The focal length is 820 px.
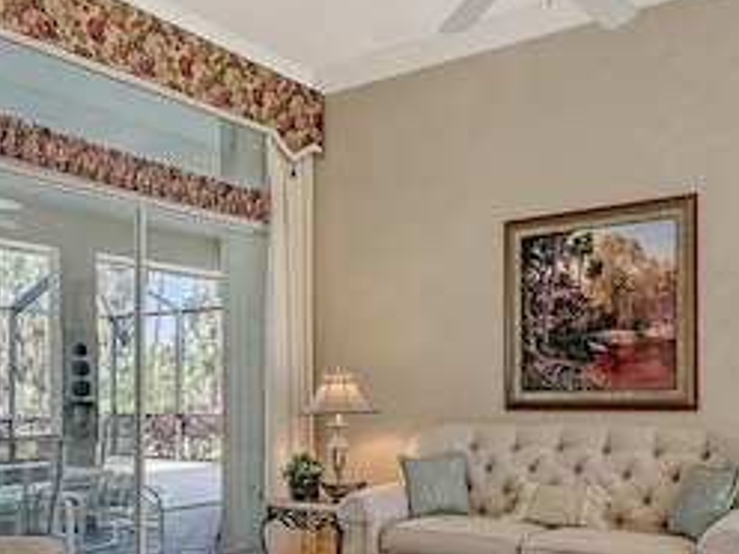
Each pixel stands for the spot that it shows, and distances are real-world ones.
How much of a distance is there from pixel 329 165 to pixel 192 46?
50.6 inches

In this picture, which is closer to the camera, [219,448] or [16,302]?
[16,302]

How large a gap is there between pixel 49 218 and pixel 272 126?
1.73 m

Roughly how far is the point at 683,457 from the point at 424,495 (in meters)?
1.39

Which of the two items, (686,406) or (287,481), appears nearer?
(686,406)

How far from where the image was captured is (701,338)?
434 centimetres

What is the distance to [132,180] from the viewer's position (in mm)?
5035

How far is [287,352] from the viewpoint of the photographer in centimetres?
578

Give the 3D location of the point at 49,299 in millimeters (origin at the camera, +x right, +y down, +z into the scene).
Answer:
(-1739, 147, 4633)

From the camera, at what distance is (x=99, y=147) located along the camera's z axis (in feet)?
16.0

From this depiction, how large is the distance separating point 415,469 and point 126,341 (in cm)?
187

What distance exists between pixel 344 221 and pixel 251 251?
0.69 m

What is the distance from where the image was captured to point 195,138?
5528 mm

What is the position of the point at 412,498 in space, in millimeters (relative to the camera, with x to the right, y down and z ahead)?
(244, 1238, 4429)

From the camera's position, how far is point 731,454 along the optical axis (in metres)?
3.87

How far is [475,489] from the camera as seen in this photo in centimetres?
452

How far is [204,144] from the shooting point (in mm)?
5584

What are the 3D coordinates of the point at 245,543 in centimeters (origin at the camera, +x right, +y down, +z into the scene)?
(-85, 186, 556)

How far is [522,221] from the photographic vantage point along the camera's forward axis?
510 centimetres

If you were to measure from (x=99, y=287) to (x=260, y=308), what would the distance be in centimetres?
122
